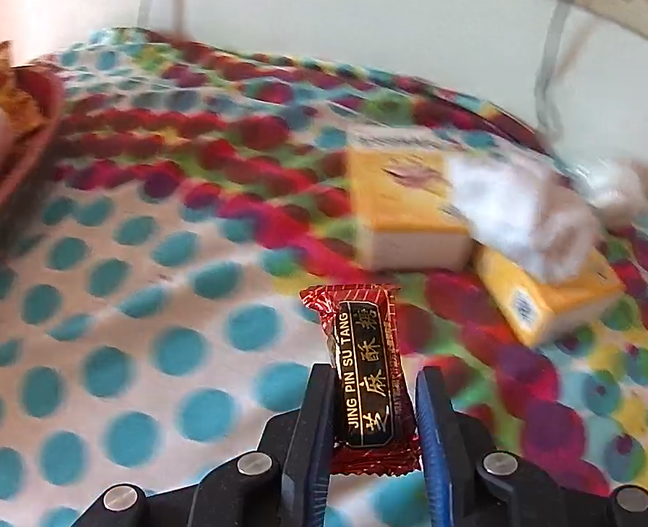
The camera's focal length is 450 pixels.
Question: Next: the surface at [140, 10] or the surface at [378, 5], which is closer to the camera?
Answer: surface at [378, 5]

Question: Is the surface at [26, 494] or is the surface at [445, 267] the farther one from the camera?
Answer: surface at [445, 267]

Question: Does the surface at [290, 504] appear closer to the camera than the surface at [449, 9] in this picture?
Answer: yes

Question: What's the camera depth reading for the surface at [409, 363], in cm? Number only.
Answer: 15.9

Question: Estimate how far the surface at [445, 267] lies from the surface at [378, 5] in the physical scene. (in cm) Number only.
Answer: 23.7

